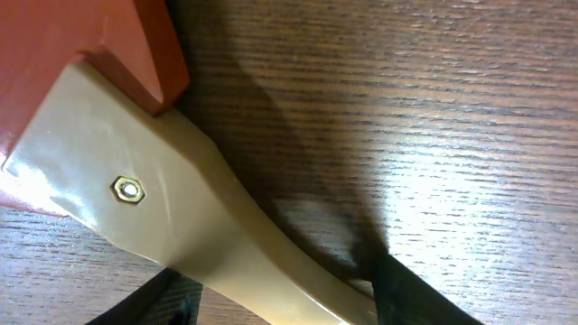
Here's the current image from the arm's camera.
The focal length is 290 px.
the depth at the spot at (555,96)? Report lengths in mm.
74
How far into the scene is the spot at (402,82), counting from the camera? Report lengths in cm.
7.4
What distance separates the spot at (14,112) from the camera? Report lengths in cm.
6.3
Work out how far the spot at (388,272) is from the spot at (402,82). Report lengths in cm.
5.1
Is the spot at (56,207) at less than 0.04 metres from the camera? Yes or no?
no
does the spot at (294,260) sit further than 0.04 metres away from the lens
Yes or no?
yes
